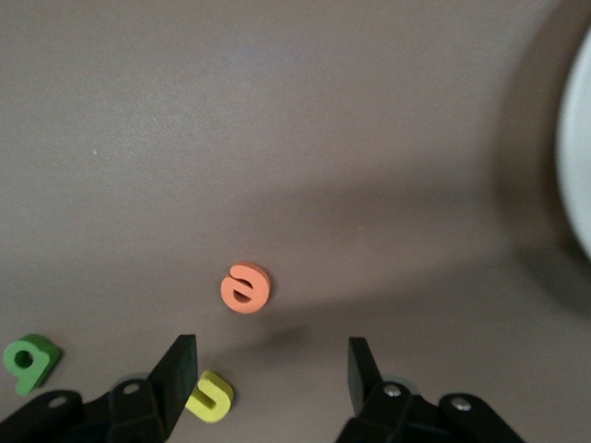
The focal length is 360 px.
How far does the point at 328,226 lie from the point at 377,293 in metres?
0.04

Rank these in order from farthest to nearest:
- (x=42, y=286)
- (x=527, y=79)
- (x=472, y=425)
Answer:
(x=42, y=286) → (x=527, y=79) → (x=472, y=425)

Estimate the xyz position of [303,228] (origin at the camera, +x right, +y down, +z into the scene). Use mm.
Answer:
(3, 3, 188)

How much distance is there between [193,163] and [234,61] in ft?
0.18

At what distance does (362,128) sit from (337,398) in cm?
15.0

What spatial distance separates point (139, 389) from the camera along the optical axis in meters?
0.11

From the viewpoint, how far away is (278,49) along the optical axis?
173 millimetres

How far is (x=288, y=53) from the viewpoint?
17.3 centimetres

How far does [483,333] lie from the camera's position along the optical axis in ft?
0.63

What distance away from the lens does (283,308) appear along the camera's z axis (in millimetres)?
196

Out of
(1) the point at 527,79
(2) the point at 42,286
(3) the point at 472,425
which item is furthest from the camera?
(2) the point at 42,286

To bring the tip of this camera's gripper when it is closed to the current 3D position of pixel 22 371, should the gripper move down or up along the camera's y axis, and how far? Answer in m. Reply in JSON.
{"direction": "down", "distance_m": 0.025}

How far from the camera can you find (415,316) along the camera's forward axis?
0.19m

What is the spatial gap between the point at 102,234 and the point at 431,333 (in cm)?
18.7

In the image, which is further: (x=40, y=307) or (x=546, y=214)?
(x=40, y=307)

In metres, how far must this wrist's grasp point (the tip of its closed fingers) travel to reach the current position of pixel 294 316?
0.04

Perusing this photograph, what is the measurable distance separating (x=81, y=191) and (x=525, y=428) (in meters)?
0.28

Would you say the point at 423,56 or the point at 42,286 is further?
the point at 42,286

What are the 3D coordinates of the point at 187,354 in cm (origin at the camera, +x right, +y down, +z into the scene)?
(-4.5, 5.4, 14.5)

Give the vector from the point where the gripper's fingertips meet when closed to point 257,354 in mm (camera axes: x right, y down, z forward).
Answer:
(-12, 15, 38)

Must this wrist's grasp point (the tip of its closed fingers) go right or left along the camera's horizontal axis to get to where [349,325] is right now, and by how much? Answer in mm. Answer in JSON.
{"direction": "right", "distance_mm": 39}

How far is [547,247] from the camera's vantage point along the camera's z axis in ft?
0.60

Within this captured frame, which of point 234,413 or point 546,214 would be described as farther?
point 234,413

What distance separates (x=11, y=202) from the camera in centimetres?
19.4

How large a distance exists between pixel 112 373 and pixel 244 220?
0.12m

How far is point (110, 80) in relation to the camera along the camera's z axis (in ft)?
0.59

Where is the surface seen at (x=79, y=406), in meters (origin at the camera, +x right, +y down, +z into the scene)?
(-0.066, 0.056, 0.107)
